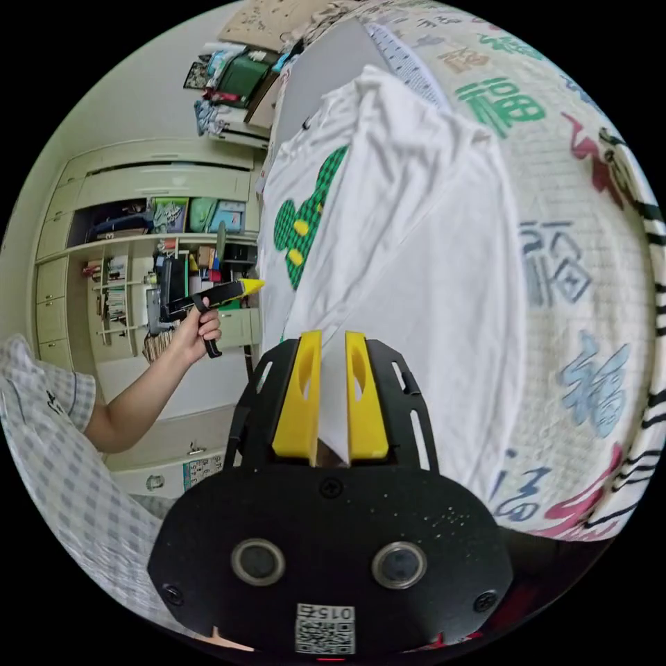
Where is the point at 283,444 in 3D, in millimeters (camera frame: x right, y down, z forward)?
(-18, 36, 61)

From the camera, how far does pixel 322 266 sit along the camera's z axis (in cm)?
28.5

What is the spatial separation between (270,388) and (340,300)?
0.681ft

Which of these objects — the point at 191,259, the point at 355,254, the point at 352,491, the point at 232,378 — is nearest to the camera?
the point at 352,491

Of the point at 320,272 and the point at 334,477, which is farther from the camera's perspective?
the point at 320,272

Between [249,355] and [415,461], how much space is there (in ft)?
9.67

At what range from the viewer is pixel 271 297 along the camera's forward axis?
50.3 centimetres

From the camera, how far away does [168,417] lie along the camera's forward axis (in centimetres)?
188.5

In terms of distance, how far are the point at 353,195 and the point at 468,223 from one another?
152 millimetres

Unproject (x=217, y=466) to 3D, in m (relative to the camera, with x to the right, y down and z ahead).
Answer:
(-1.230, 1.313, 1.559)

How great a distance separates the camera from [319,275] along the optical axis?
0.30m

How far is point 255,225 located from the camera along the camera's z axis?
2.00 meters

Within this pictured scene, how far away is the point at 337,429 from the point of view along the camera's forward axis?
0.33 m

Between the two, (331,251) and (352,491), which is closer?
(352,491)

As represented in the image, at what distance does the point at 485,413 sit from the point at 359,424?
0.17m

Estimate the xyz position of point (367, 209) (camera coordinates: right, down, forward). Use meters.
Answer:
(0.039, -0.164, 0.215)

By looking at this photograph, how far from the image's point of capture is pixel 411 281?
197 millimetres

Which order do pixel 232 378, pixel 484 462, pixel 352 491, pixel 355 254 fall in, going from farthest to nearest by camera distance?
pixel 232 378 > pixel 355 254 > pixel 484 462 > pixel 352 491

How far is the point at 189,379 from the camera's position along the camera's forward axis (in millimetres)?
2084

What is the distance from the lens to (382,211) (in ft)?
0.66

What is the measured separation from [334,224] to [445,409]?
275 mm

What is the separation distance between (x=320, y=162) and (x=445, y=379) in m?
0.42
